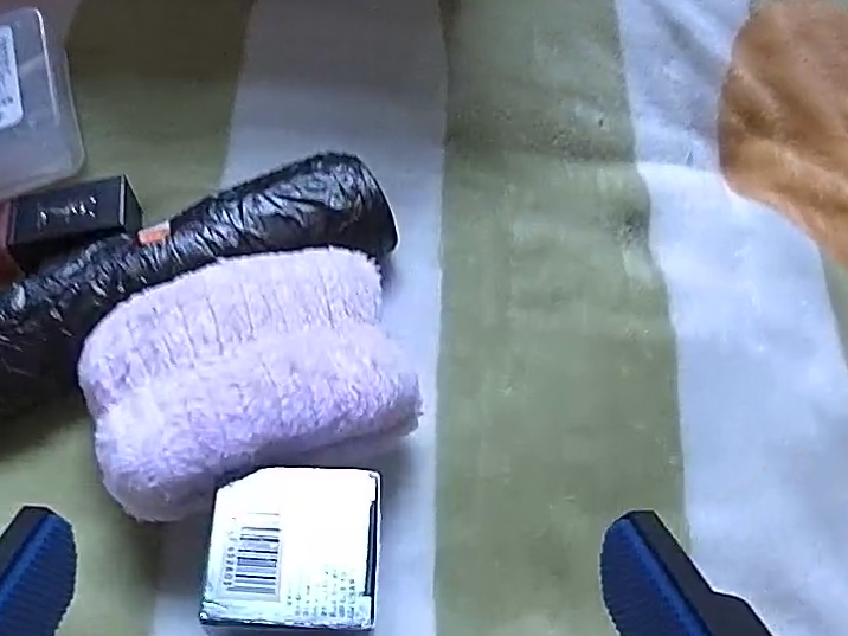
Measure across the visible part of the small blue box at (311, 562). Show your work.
Actual size: about 3.7 cm
Endpoints: (205, 560), (377, 564)
Size in pixels = sqrt((377 - 205)^2 + (564 - 560)^2) = 172 px
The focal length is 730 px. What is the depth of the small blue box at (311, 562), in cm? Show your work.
Depth = focal length * actual size / size in pixels = 730 * 3.7 / 172 = 15.7 cm
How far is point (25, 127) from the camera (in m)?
0.20
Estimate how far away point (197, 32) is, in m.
0.25
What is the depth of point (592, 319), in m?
0.21
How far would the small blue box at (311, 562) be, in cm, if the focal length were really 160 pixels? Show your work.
Depth = focal length * actual size / size in pixels = 160 * 3.7 / 172 = 3.4 cm
